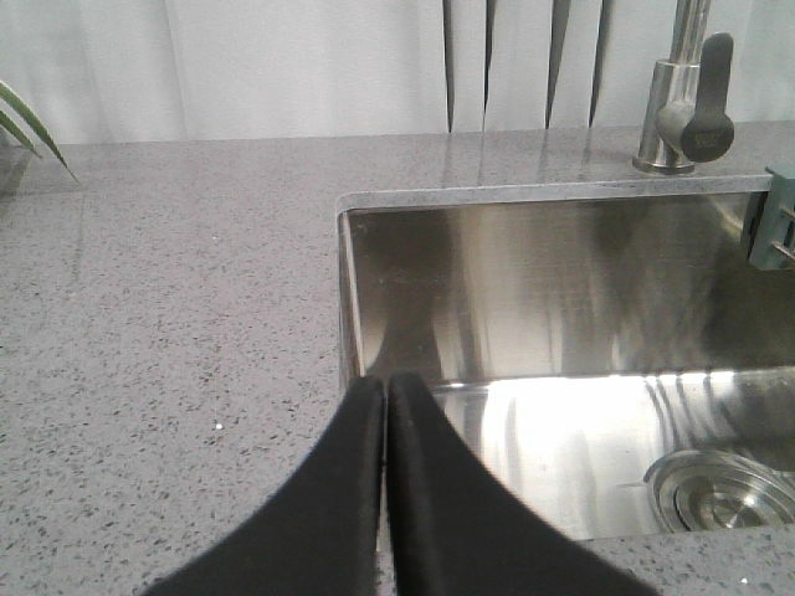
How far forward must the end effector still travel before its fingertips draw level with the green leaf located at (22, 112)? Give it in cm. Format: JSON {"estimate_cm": 36.8}
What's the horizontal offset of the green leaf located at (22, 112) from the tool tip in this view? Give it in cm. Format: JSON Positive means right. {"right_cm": -25.6}
